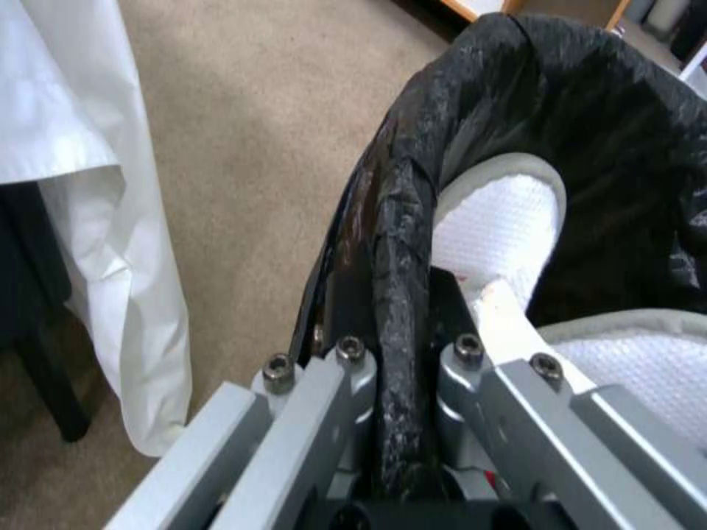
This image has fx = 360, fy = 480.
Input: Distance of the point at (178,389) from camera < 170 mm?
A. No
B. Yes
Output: A. No
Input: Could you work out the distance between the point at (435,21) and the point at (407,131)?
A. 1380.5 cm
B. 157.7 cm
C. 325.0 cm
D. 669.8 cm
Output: B. 157.7 cm
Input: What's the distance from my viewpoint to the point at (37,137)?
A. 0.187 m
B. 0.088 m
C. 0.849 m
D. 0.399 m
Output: A. 0.187 m
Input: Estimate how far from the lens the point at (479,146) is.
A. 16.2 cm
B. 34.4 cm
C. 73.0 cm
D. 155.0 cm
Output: A. 16.2 cm
